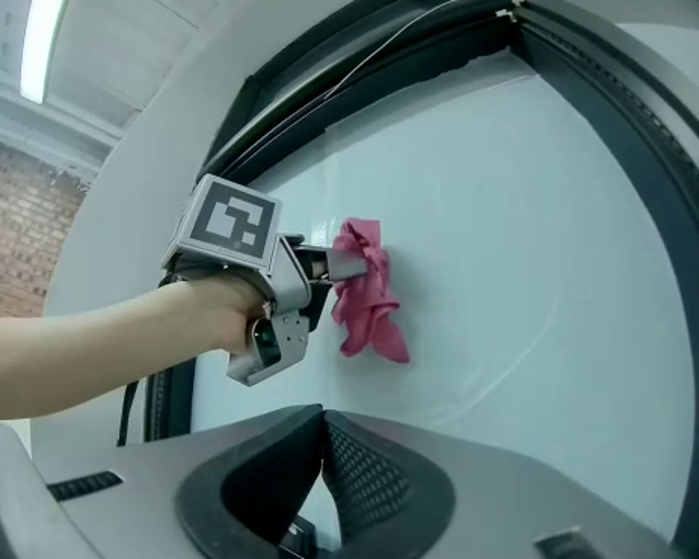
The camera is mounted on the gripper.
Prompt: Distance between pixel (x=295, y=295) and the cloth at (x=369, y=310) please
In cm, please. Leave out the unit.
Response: 9.9

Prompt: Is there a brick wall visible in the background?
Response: Yes, on the left side.

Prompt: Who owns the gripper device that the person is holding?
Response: The photo does not show who owns the gripper device.

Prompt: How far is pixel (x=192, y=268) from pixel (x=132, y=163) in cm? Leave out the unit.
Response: 66.0

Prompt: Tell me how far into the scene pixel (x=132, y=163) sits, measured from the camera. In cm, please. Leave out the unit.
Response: 44.5

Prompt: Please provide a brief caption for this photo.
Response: Wiping a white surface with a hand-held gripper

